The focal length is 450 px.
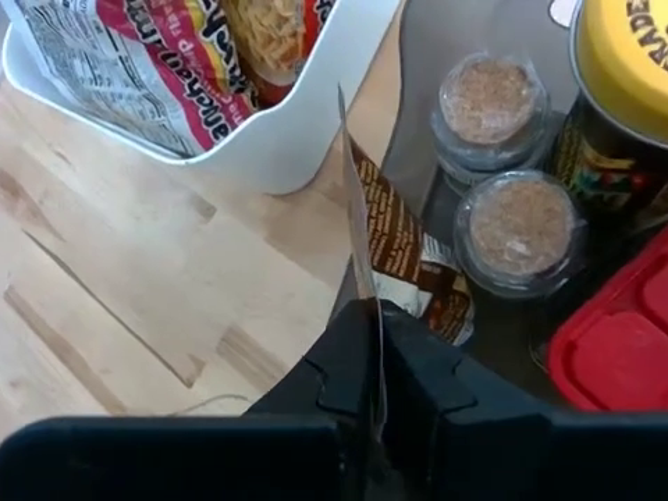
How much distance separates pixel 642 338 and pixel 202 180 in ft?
0.720

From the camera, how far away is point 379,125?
0.222 meters

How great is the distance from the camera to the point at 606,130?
98mm

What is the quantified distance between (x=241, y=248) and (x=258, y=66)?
0.093 m

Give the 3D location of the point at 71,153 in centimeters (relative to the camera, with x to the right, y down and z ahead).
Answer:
(-17.2, -6.3, 29.4)

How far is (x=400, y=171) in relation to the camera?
0.215 metres

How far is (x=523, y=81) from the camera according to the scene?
0.461ft

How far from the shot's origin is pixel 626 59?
0.270ft

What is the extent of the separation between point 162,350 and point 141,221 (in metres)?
0.076

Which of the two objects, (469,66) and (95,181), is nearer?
(469,66)

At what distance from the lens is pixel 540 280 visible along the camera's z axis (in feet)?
0.435

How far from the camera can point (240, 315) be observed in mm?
237

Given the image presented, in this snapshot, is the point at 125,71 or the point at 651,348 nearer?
the point at 651,348

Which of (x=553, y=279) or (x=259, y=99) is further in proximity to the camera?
(x=259, y=99)

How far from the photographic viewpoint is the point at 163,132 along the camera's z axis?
0.615 feet

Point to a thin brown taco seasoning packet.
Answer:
(382, 230)

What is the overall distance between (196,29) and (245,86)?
40 millimetres

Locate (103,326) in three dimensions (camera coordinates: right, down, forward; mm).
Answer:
(-136, 45, 266)
